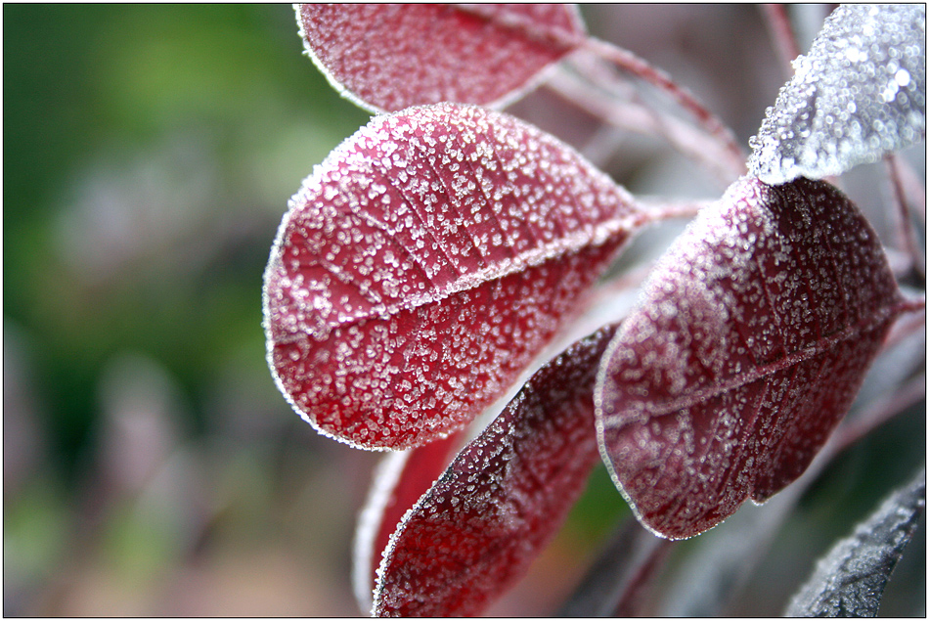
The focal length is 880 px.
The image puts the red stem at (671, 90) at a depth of 11 cm.
